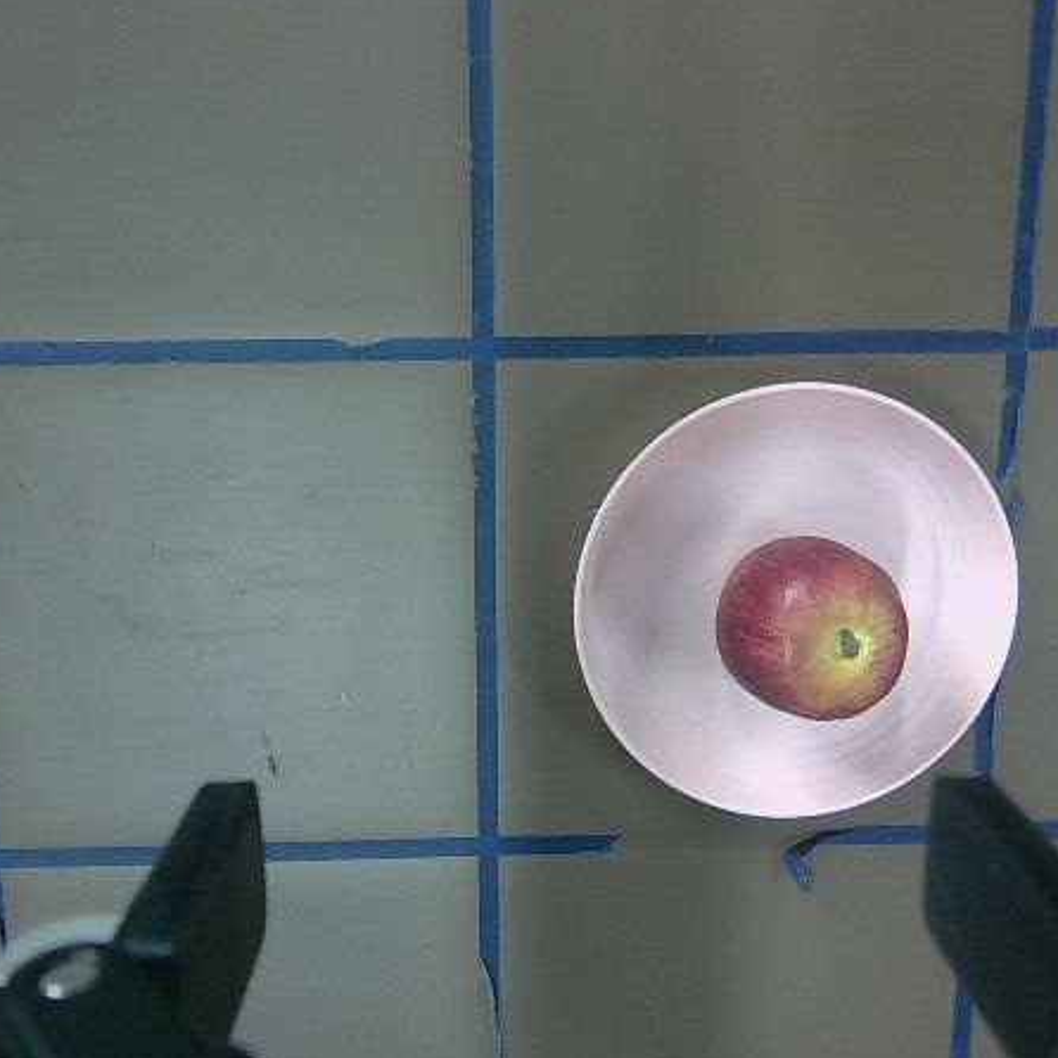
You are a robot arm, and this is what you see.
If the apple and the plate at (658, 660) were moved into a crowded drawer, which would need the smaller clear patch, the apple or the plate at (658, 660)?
the apple
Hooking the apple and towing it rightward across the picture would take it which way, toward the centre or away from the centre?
away from the centre
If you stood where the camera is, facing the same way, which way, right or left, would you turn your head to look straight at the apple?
right
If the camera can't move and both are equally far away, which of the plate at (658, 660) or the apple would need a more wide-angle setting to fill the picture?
the plate
